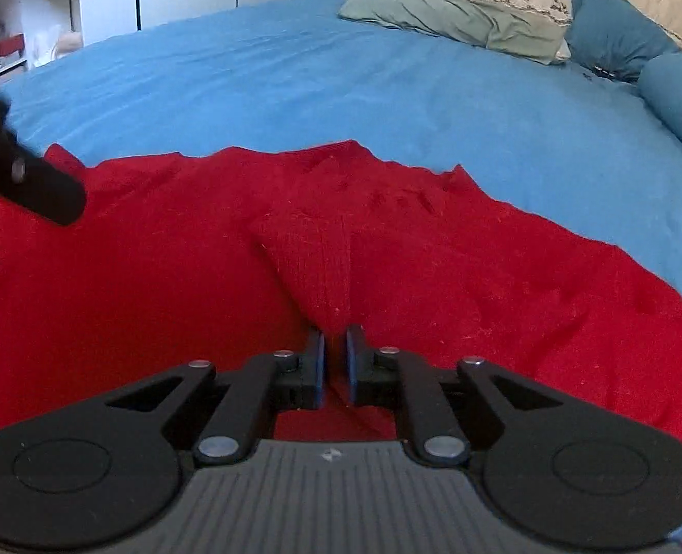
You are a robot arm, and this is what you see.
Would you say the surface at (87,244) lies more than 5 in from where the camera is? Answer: yep
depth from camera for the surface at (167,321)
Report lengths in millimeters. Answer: 151 mm
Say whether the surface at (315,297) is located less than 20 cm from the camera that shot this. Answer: yep
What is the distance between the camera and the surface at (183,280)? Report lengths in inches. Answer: 6.5 in
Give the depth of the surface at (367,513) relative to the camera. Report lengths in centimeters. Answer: 4.6 cm
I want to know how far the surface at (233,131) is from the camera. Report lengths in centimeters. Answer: 35.1 cm
